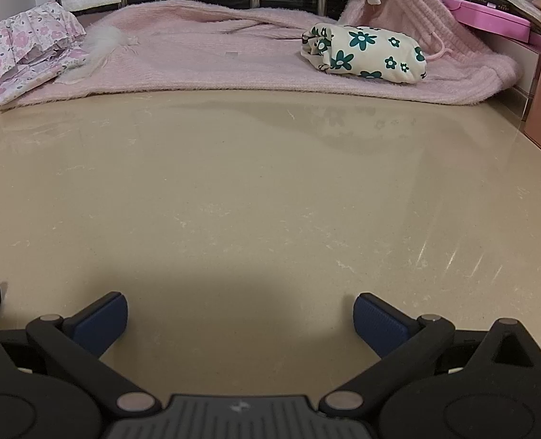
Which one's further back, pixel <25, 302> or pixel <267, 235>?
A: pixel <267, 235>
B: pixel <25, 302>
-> A
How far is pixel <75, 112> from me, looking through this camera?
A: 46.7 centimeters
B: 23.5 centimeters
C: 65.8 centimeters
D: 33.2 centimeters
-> D
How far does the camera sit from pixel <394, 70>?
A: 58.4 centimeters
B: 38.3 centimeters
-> B
